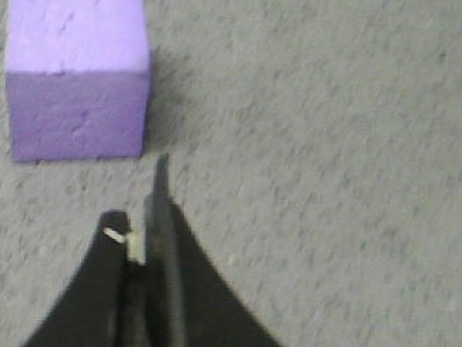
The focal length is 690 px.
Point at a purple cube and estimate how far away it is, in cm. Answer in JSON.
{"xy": [76, 28], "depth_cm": 28.7}
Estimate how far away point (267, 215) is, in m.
0.298
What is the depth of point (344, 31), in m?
0.383
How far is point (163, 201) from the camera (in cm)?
11.4
